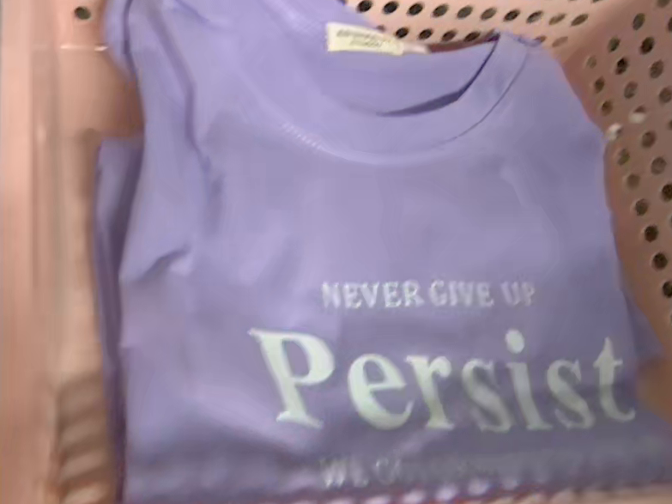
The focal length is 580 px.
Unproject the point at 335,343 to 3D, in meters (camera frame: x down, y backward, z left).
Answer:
(0.038, -0.261, 0.002)

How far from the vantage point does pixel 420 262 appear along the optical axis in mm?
302

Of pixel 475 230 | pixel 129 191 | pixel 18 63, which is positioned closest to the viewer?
pixel 18 63

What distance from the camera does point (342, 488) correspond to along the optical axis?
0.21 metres

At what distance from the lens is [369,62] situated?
1.065ft

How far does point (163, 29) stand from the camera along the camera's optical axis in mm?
261

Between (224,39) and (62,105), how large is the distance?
8.6 cm

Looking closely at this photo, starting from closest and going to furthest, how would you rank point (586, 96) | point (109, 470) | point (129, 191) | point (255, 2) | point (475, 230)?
1. point (109, 470)
2. point (129, 191)
3. point (255, 2)
4. point (475, 230)
5. point (586, 96)

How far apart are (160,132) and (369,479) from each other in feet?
0.53

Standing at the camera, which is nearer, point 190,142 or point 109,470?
point 109,470

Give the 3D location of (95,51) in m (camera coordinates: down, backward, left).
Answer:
(-0.099, -0.296, 0.127)

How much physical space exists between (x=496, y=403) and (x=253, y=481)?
12.7cm

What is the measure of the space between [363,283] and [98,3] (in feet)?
0.60

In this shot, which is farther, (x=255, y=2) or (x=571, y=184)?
(x=571, y=184)

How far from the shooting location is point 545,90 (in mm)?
351

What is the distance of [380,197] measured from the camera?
30.8 cm

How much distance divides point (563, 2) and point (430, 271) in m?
0.16

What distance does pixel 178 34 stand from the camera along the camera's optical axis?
0.26 meters

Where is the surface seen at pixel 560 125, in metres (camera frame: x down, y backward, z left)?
(-0.059, -0.349, -0.111)

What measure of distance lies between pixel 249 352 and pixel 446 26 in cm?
21.7

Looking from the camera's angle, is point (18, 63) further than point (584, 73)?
No

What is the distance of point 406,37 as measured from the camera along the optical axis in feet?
1.17

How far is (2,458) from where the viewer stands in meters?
0.14
